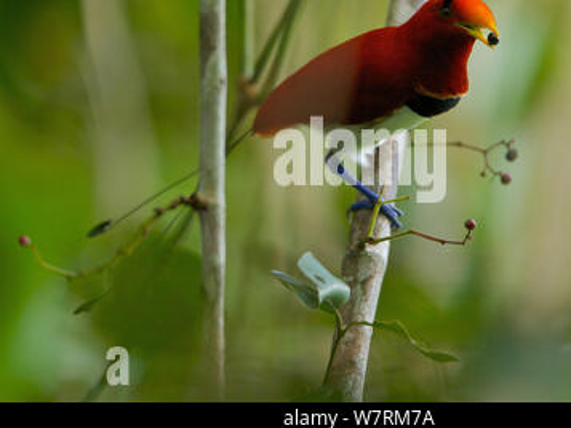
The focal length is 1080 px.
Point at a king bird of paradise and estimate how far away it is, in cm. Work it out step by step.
Position in the image: (384, 80)
Endpoints: (259, 134), (493, 16)
Apparent span = sqrt((493 - 259)^2 + (134 - 16)^2) = 262 px
Physical span: about 14.7 cm
Depth = focal length * physical span / apparent span = 1080 * 14.7 / 262 = 60.6 cm
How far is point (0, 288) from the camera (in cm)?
62.7
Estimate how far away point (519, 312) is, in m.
0.674
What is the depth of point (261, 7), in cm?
64.5
